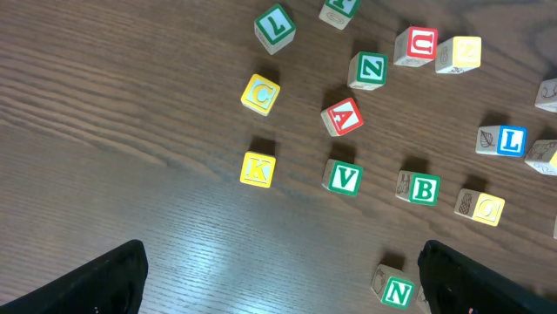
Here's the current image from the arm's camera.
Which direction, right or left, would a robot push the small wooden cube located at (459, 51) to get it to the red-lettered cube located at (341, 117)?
Left
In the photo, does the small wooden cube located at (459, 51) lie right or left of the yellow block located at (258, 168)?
Right
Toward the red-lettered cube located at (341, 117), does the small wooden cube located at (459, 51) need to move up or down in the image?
Down
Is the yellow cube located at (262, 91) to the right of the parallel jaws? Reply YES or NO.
NO
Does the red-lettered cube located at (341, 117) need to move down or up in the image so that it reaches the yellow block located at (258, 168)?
Down
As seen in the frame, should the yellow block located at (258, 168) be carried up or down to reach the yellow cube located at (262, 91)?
Up
